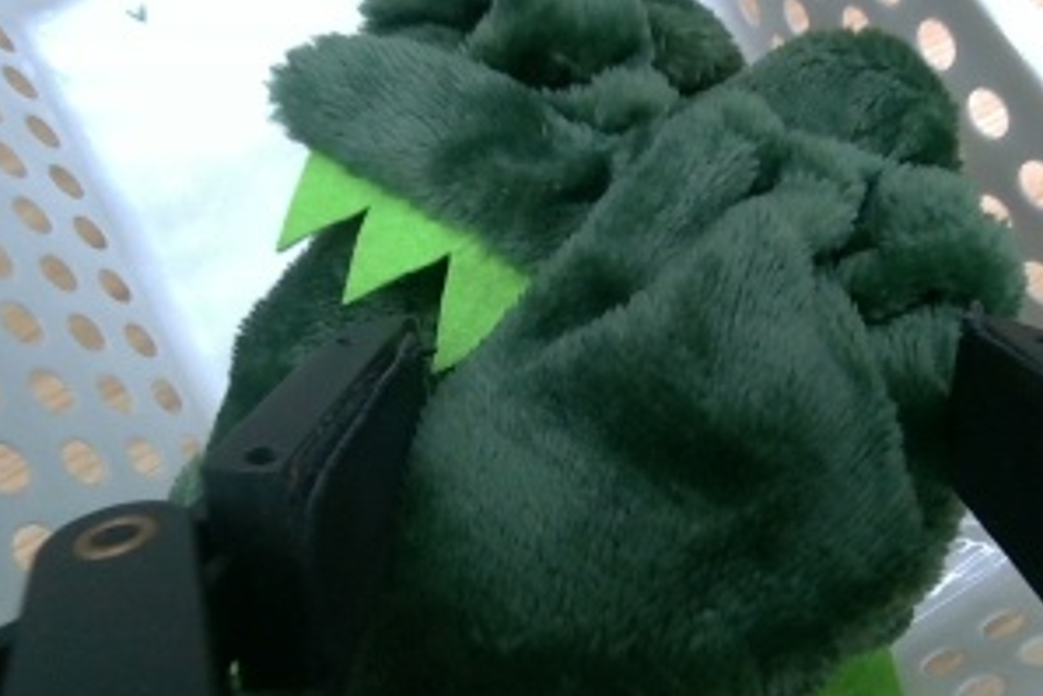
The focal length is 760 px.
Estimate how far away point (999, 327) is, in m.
0.088
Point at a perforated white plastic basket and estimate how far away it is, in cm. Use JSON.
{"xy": [85, 22], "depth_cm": 19.0}
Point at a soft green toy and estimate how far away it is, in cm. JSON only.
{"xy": [684, 508], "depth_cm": 8.1}
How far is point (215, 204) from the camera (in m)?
0.184
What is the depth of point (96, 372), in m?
0.145
